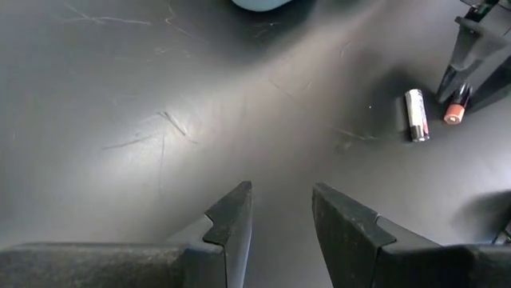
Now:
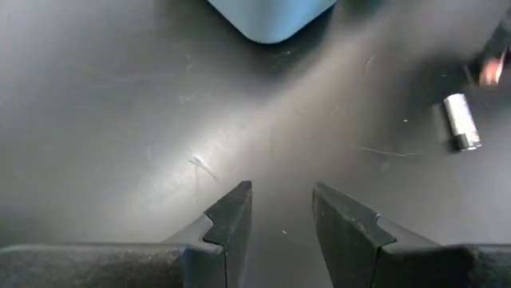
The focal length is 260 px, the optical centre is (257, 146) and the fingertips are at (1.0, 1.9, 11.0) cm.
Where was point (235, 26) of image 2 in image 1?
out of view
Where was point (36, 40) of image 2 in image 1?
out of view
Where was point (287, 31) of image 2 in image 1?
[271, 2]
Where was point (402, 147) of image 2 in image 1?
[365, 131]
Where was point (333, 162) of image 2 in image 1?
[302, 137]
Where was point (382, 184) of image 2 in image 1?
[343, 163]
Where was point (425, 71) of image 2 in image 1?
[392, 66]
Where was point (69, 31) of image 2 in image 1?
out of view
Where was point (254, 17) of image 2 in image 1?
out of view
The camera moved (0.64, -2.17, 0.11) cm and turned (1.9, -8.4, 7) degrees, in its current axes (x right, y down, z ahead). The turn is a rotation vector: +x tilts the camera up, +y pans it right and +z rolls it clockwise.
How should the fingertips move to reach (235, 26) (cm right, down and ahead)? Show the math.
In image 1: out of view, so can't triangulate
Depth by eye ≈ 23.7 cm
Right of the camera ≈ -2.0 cm
Down from the camera ≈ -11.1 cm
From the fingertips = (right, down, depth) - fingertips = (-2.0, -11.1, 23.7) - (1.0, 1.9, 11.0) = (-3.0, -13.0, 12.7) cm
Would the fingertips close on that exact spot? no
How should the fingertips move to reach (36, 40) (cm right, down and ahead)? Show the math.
In image 1: out of view, so can't triangulate
Depth by eye ≈ 22.7 cm
Right of the camera ≈ -19.6 cm
Down from the camera ≈ -9.4 cm
From the fingertips = (right, down, depth) - fingertips = (-19.6, -9.4, 22.7) - (1.0, 1.9, 11.0) = (-20.6, -11.3, 11.7) cm
Would the fingertips close on that exact spot? no
